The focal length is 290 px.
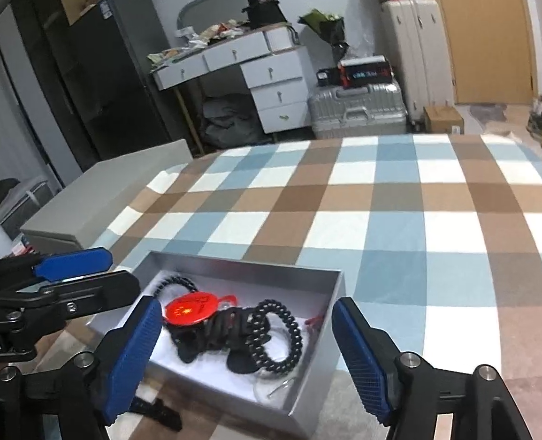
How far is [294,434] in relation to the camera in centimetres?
14.3

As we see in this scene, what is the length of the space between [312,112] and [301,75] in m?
0.289

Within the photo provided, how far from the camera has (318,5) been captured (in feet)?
5.007

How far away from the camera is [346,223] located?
12.35 inches

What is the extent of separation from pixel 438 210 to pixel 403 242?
0.216ft

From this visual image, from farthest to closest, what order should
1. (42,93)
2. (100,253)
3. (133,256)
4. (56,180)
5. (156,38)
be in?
(56,180) → (42,93) → (156,38) → (133,256) → (100,253)

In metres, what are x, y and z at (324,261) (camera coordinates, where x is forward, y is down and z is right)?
(0.276, 0.041, 0.053)

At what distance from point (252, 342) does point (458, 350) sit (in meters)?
0.150

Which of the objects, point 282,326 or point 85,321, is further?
point 85,321

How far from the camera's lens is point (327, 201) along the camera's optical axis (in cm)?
35.9

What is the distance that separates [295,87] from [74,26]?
175.0 cm

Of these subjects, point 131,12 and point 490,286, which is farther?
point 131,12

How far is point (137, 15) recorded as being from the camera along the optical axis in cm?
154.9

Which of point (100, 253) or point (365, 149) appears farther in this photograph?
point (365, 149)

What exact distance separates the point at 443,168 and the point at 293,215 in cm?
22.2

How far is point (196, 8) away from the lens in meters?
1.633

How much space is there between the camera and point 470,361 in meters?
0.149

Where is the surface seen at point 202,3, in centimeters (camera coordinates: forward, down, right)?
(160.2, -155.2, -45.3)

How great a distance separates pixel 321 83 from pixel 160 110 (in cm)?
112.9

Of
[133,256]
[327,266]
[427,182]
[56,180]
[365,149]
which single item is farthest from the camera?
[56,180]

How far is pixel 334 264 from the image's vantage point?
269 millimetres

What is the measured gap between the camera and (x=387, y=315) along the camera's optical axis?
20.7cm

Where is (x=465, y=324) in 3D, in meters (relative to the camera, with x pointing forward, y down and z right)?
(0.174, 0.078, 0.150)
